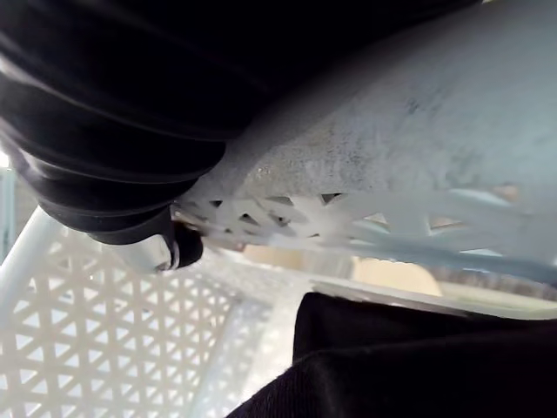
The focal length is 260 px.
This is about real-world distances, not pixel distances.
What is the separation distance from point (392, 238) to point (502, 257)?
2.5cm

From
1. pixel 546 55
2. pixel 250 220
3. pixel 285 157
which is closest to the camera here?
pixel 546 55

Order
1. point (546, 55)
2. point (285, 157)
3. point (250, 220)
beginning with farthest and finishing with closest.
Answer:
1. point (250, 220)
2. point (285, 157)
3. point (546, 55)

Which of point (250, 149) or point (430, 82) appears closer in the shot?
point (430, 82)

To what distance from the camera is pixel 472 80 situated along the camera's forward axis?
4.2 centimetres

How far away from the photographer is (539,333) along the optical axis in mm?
63

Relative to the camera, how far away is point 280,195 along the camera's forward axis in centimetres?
7.4

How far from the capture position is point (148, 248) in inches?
3.37

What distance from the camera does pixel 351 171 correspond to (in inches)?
2.38

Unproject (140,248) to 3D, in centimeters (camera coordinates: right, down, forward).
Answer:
(-4.2, 0.9, 8.4)

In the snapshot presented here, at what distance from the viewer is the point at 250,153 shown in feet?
0.22

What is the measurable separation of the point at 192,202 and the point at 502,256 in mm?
90

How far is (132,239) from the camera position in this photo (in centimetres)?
7.8

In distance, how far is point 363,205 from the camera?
6.7cm

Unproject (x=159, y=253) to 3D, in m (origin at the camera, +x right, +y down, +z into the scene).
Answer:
(-0.039, 0.012, 0.092)

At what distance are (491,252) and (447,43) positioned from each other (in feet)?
0.16

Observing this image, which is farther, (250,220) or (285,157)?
(250,220)

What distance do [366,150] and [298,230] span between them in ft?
0.12

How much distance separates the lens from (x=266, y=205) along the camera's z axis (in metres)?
0.08

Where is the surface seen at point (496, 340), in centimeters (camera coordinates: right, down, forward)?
(5.6, 3.0, 6.5)

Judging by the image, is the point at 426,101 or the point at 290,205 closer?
the point at 426,101

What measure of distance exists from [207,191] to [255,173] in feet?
0.07

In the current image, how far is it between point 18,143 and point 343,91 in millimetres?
62
